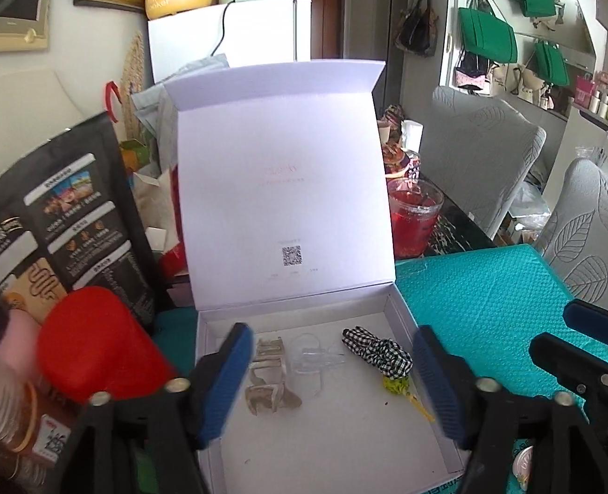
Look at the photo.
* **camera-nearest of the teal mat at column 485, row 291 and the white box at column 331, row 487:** white box
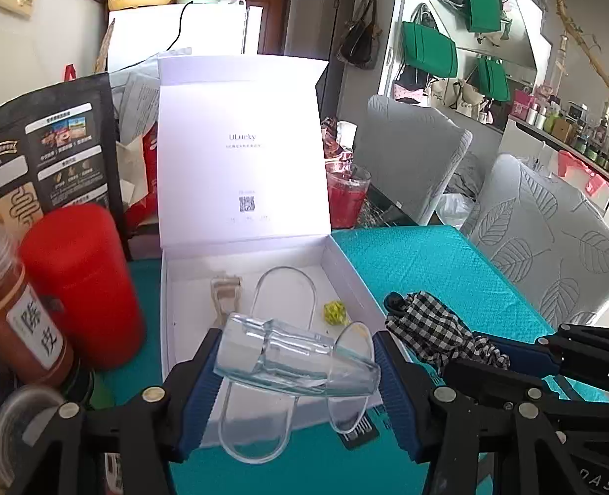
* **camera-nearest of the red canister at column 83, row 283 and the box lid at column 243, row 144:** red canister
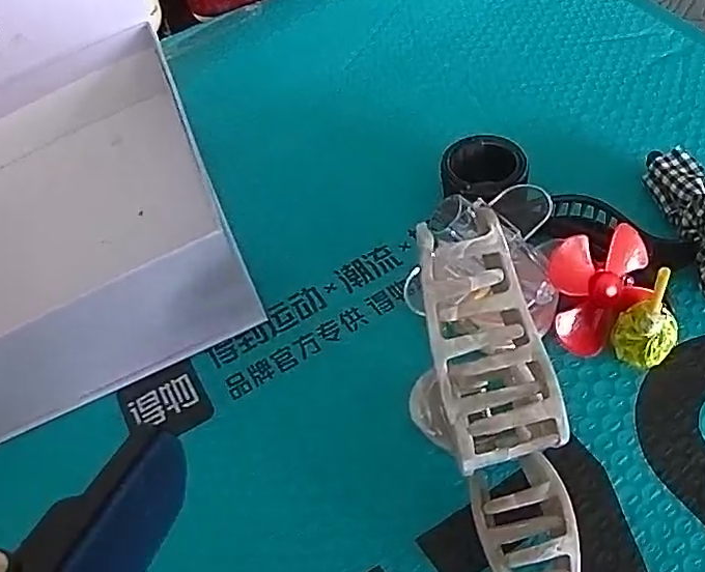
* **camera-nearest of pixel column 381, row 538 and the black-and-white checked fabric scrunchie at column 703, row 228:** pixel column 381, row 538
